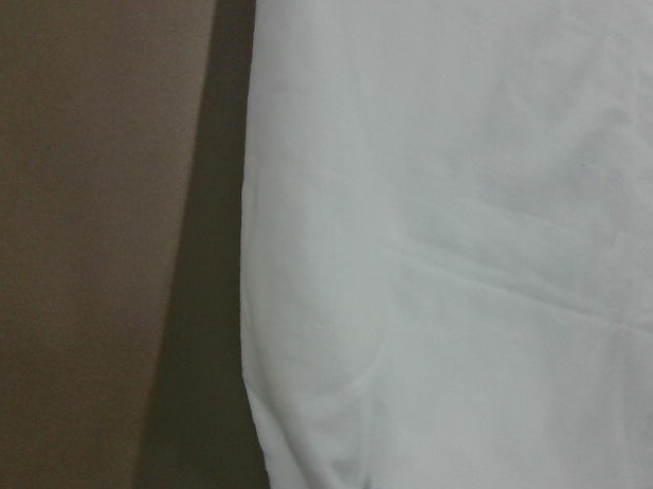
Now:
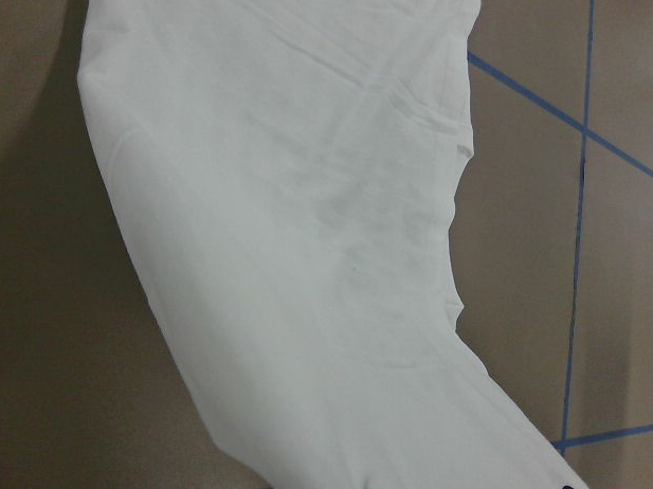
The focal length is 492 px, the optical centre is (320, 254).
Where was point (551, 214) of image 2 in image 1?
out of view
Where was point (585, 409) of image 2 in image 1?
out of view
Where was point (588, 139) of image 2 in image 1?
out of view
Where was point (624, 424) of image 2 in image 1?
out of view
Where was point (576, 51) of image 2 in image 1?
out of view
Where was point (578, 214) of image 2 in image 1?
out of view
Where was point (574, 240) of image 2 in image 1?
out of view
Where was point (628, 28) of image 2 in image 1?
out of view
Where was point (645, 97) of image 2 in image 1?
out of view
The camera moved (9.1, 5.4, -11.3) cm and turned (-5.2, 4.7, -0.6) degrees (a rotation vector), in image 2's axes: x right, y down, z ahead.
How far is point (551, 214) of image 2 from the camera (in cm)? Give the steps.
Match in image 1: out of view, so can't triangulate
Depth by eye ≈ 57.0 cm
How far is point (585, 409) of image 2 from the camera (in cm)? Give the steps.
Match in image 1: out of view, so can't triangulate
Depth by eye ≈ 61.9 cm
